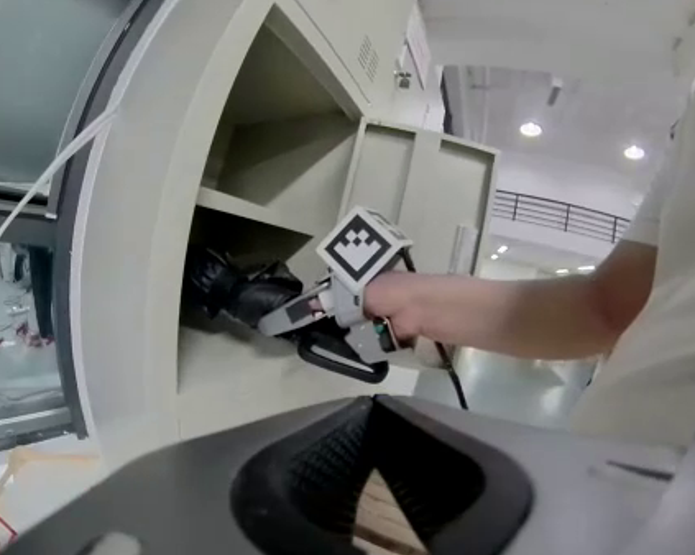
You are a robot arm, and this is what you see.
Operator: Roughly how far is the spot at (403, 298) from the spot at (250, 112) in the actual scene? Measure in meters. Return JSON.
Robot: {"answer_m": 0.536}
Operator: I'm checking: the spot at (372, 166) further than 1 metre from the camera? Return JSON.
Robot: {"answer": false}
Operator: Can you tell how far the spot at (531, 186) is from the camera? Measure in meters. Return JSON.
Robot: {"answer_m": 5.187}
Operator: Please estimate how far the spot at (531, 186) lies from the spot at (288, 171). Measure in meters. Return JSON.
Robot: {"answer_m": 7.031}
